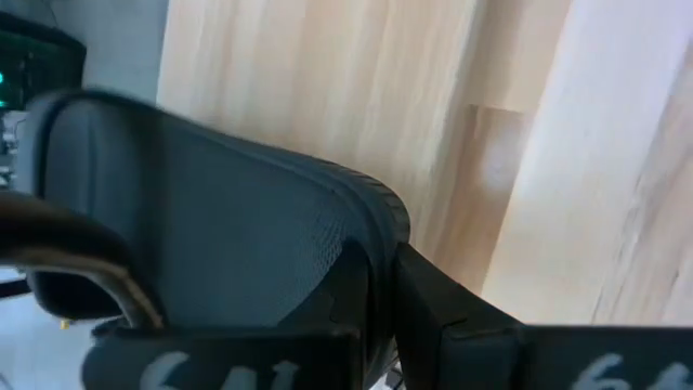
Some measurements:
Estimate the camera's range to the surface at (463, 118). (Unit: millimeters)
Around 182 mm.
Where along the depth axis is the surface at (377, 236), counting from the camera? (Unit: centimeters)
That's 10.0 cm.
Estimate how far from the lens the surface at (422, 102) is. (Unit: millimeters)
147 mm.
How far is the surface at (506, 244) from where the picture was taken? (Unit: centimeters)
17.2 cm or so.
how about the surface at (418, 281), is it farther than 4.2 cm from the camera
yes
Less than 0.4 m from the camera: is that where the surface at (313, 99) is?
yes
